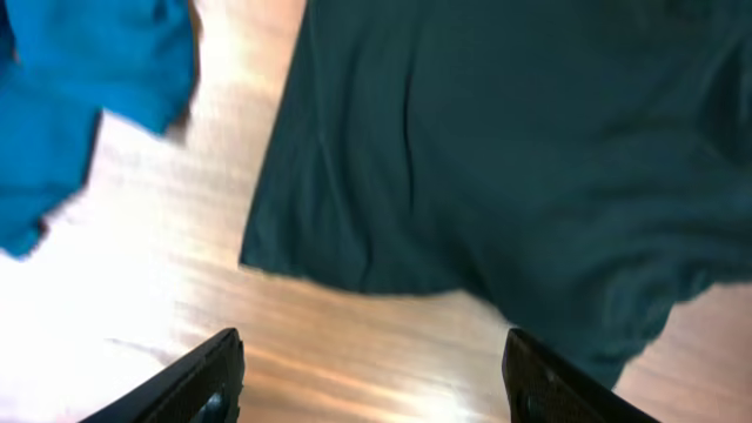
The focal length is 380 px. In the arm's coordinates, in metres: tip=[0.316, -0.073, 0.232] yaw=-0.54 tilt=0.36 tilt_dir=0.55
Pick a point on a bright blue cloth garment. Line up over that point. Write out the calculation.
Bright blue cloth garment: pixel (102, 48)
Spot straight below the gripper: (328, 213)
Gap right in the image ≈ -0.156 m
Gap up in the image ≈ 0.120 m
Image right, in the arm's axes = (cos(yaw), sin(yaw)) = (cos(-0.54), sin(-0.54)) = (0.858, -0.514)
Image up, in the arm's axes = (-sin(yaw), cos(yaw)) = (0.514, 0.858)
Move = gap right × image right + gap up × image up = -0.156 × (0.858, -0.514) + 0.120 × (0.514, 0.858) = (-0.072, 0.183) m
New position = tip + move = (0.316, -0.073) + (-0.072, 0.183) = (0.244, 0.110) m
Length of the move = √((-0.072)² + 0.183²) = 0.197 m
Lined up before the move (within 0.02 m)? 0.197 ≥ 0.02, so no
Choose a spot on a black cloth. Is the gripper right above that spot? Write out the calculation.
Black cloth: pixel (508, 154)
Spot straight below the gripper: (328, 213)
Gap right in the image ≈ 0.167 m
Gap up in the image ≈ 0.052 m
Image right, in the arm's axes = (cos(yaw), sin(yaw)) = (cos(-0.54), sin(-0.54)) = (0.858, -0.514)
Image up, in the arm's axes = (-sin(yaw), cos(yaw)) = (0.514, 0.858)
Move = gap right × image right + gap up × image up = 0.167 × (0.858, -0.514) + 0.052 × (0.514, 0.858) = (0.170, -0.041) m
New position = tip + move = (0.316, -0.073) + (0.170, -0.041) = (0.486, -0.114) m
Length of the move = √(0.170² + (-0.041)²) = 0.175 m
Lined up (within 0.02 m)? 0.175 ≥ 0.02, so no
